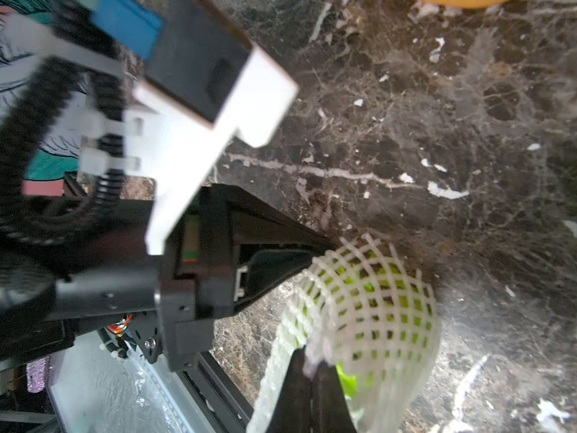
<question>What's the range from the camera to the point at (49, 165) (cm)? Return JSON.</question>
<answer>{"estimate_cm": 49.3}</answer>
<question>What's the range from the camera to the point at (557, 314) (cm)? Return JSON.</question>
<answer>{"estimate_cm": 10.9}</answer>
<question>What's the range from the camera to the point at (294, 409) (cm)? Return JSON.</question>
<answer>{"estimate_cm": 6.3}</answer>
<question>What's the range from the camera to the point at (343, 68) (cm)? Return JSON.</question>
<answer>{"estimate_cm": 17.1}</answer>
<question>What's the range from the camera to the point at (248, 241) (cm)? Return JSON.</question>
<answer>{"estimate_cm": 12.3}</answer>
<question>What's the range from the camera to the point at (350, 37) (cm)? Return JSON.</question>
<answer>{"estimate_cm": 16.7}</answer>
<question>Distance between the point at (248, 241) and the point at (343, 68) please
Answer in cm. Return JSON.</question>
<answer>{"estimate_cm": 13.3}</answer>
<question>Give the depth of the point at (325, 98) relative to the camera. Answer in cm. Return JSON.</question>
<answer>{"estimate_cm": 18.0}</answer>
